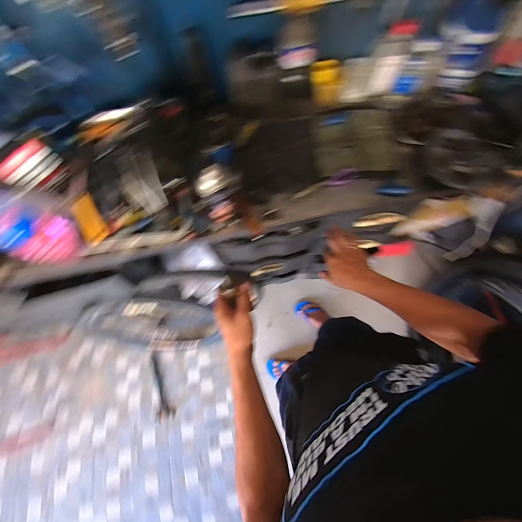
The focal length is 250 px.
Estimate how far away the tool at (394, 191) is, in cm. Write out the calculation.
Opposite edges: (375, 190), (412, 190)
Physical size across the view ≈ 10.1 cm
Size in pixels = 412 - 375 = 37 px
Depth = focal length · physical size / size in pixels = 250 · 10.1 / 37 = 68.2 cm
